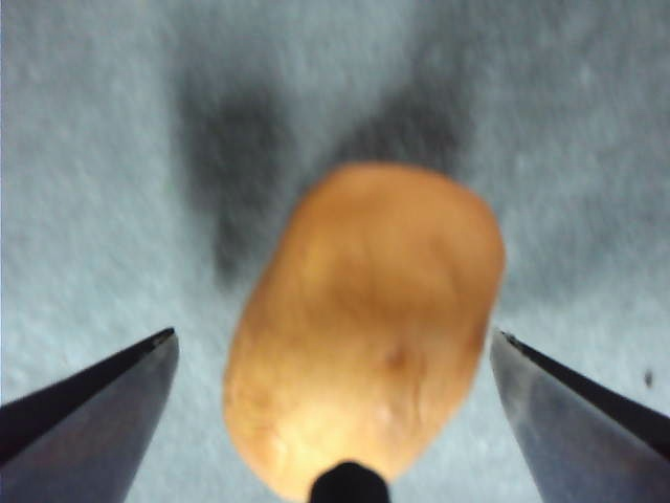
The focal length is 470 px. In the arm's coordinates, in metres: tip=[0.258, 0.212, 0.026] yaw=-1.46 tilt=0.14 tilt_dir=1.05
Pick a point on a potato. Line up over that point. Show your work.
Potato: pixel (357, 346)
Spot straight below the gripper: (342, 341)
Error right in the picture ≈ 0.006 m
Error up in the picture ≈ 0.016 m
Picture right, in the arm's axes = (cos(yaw), sin(yaw)) = (cos(-1.46), sin(-1.46)) = (0.111, -0.994)
Picture up, in the arm's axes = (-sin(yaw), cos(yaw)) = (0.994, 0.111)
Move = error right × picture right + error up × picture up = 0.006 × (0.111, -0.994) + 0.016 × (0.994, 0.111) = (0.017, -0.004) m
Goal = tip + move = (0.258, 0.212) + (0.017, -0.004) = (0.275, 0.208) m
Length of the move = √(0.017² + (-0.004)²) = 0.017 m
Lined up before the move (within 0.02 m)? 0.017 < 0.02, so yes
